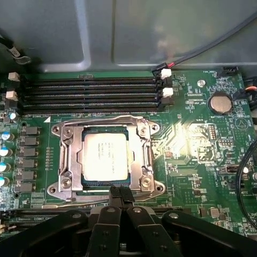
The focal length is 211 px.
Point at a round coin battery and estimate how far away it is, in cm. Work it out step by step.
Location: (220, 103)
Edge pixels: (208, 102), (232, 102)
Size in pixels = 232 - 208 = 24 px
True size ≈ 2.3 cm
Distance = focal length * true size / size in pixels = 211 * 2.3 / 24 = 20.2 cm
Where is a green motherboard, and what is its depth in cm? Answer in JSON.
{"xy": [194, 161], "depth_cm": 19.4}
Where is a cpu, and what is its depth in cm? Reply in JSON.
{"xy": [105, 155], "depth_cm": 19.0}
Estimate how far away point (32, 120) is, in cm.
21.0
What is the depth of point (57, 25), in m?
0.170
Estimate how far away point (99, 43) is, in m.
0.185
